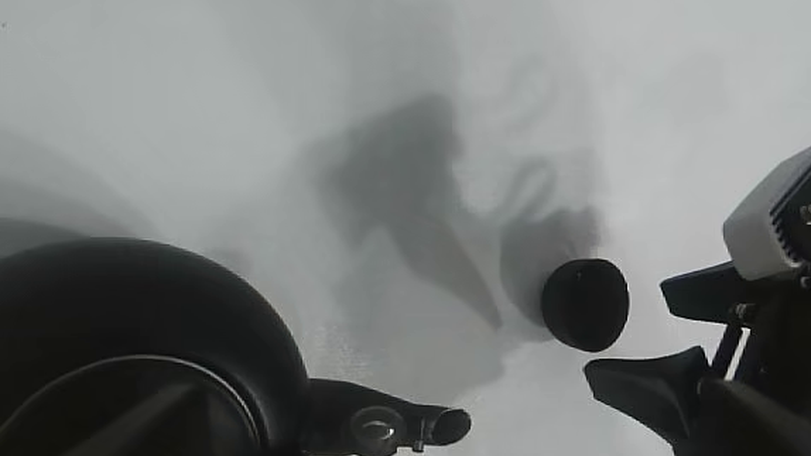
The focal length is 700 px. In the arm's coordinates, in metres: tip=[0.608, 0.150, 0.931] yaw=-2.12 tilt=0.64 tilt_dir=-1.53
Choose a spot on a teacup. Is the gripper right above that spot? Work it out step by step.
Teacup: pixel (585, 304)
Going straight down, the gripper lands at: (230, 332)
Offset right in the picture ≈ 0.202 m
Offset up in the picture ≈ -0.003 m
Picture right, in the arm's axes = (cos(yaw), sin(yaw)) = (cos(-2.12), sin(-2.12)) = (-0.522, -0.853)
Picture up, in the arm's axes = (-sin(yaw), cos(yaw)) = (0.853, -0.522)
Move = offset right * picture right + offset up * picture up = 0.202 * (-0.522, -0.853) + (-0.003) * (0.853, -0.522) = (-0.108, -0.171) m
Goal = tip + move = (0.608, 0.150) + (-0.108, -0.171) = (0.500, -0.021) m
Length of the move = sqrt((-0.108)^2 + (-0.171)^2) = 0.202 m
Lined up (within 0.02 m)? 0.202 >= 0.02, so no
